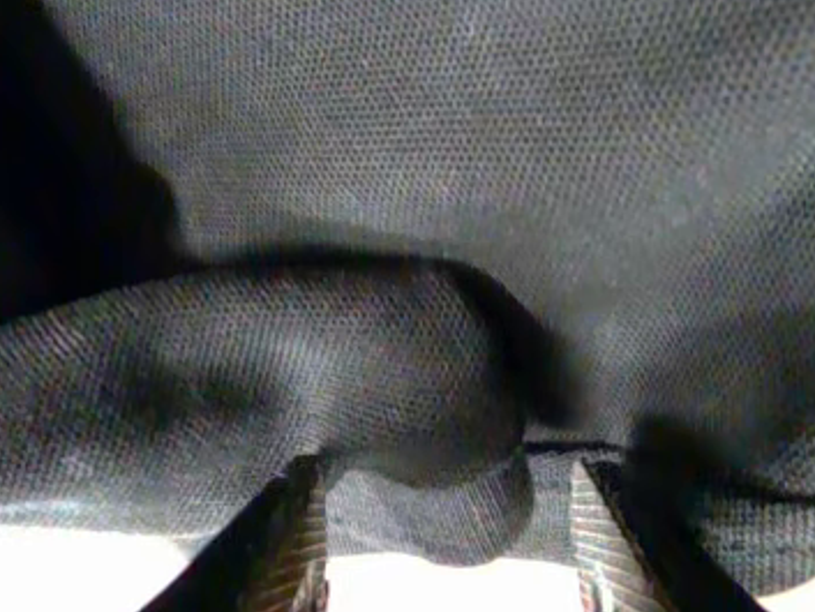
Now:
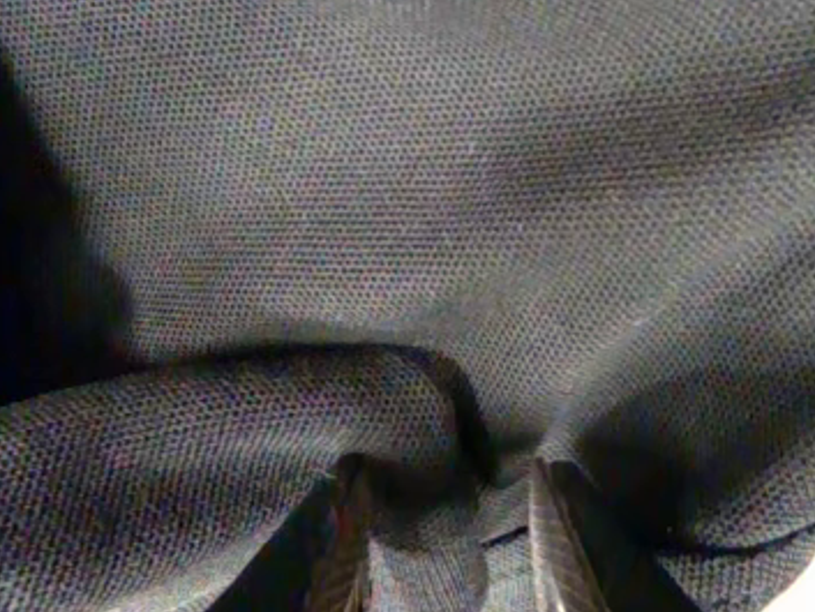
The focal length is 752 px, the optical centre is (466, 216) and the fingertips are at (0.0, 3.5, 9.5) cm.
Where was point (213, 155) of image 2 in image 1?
[221, 51]
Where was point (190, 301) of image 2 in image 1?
[225, 200]
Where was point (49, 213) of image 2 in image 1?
[89, 117]
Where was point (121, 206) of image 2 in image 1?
[150, 108]
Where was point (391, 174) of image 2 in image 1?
[392, 62]
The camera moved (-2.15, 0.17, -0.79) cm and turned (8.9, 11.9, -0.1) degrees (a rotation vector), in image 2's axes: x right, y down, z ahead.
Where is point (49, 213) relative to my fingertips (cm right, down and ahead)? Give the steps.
In image 1: (89, 117)
Lens distortion: small
Corrected for the turn = (89, 117) rotated by (-8.9, -11.9, 0.1) degrees = (-128, 228)
Disparity in x = -128 - 49 = -177 px
Pixels from centre = -128 - 466 = -594 px
Depth = (focal length * move right - pixels from centre * move ahead) / disparity = (752 * (-2.15) - (-594) * (-0.79)) / (-177) = (-1616.8 - 469.26) / (-177) = -2086.06 / (-177) = 11.8 cm
Right of the camera = (x - centre x) * depth / focal length = (49 - 466) * 11.8 / 752 = -6.5 cm
Down from the camera = (y - centre y) * depth / focal length = (213 - 216) * 11.8 / 752 = 0.0 cm
From the fingertips = (right, down, depth) - fingertips = (-6.5, 0.0, 11.8) - (0.0, 3.5, 9.5) = (-6.5, -3.5, 2.3) cm
If I closed now, would that point be between the fingertips? no
